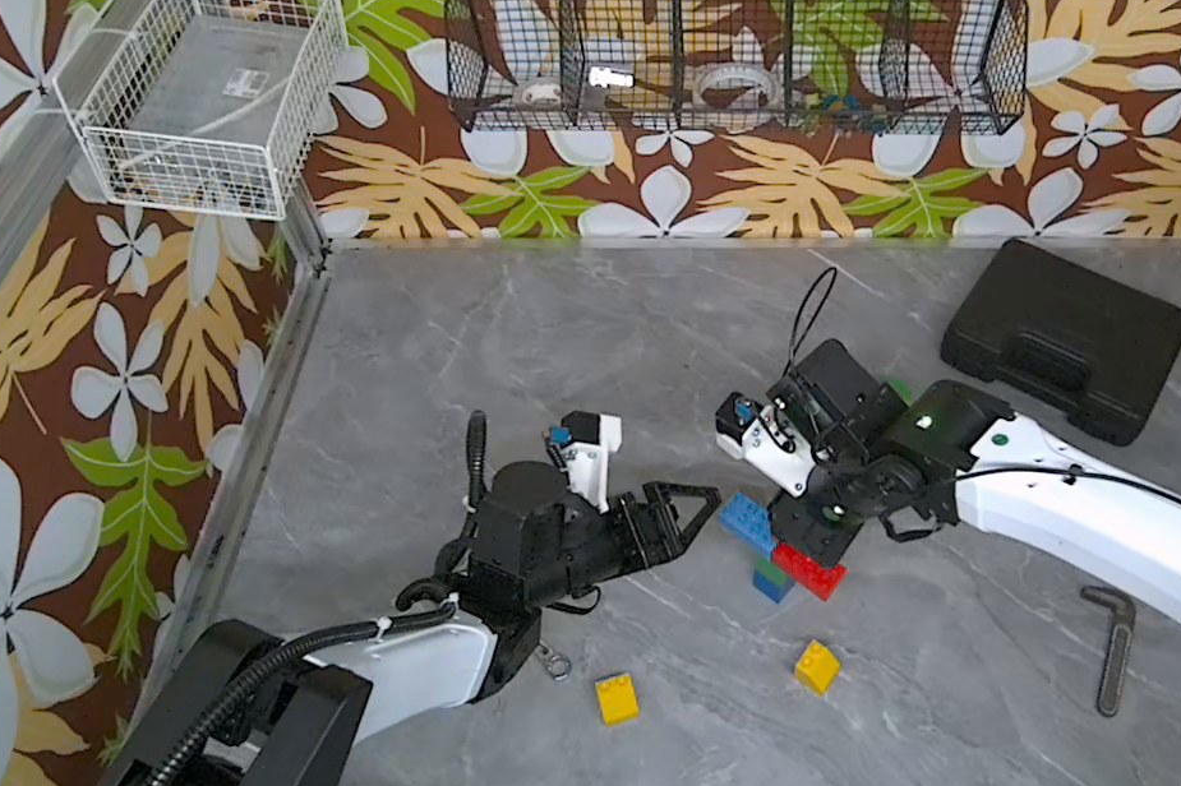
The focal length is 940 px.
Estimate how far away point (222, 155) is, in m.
0.774
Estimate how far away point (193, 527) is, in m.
0.999
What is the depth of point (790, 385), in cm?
65.9
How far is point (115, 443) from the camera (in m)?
0.859
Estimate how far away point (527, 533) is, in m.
0.695
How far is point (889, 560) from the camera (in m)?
0.954
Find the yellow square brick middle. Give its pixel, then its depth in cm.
(819, 666), 86.8 cm
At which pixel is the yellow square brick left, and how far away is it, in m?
(618, 696), 0.846 m
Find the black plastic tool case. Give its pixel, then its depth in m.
(1037, 314), 1.104 m
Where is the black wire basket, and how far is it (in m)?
(918, 31), 0.990 m
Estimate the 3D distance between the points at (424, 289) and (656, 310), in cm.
30.1
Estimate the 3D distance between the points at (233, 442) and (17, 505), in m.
0.350
